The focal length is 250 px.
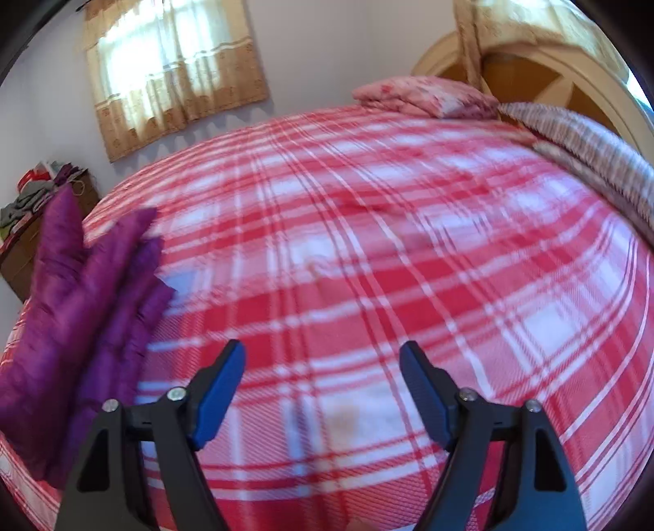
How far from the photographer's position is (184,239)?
328 millimetres

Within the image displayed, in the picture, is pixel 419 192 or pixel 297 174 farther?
pixel 297 174

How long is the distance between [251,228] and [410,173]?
0.853 ft

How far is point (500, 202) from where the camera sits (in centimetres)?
27.2

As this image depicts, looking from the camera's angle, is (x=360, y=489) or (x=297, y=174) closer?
(x=360, y=489)

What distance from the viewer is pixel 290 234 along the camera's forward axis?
0.928ft

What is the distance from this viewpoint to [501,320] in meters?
0.160

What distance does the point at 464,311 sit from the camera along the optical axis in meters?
0.174

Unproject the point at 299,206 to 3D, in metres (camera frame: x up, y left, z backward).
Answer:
(0.098, 0.026, -0.328)

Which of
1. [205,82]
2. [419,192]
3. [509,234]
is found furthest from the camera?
[205,82]

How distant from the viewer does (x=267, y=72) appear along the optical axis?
1449 mm

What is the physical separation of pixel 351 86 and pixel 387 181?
198.8 cm

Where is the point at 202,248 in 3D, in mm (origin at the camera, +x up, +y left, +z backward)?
(40, 151, -301)

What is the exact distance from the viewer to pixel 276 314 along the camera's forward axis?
206 mm

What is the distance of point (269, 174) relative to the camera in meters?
0.440

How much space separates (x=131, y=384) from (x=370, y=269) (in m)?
0.239

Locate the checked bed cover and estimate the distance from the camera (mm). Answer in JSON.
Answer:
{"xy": [368, 253], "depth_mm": 238}

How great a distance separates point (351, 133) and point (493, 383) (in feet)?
2.130
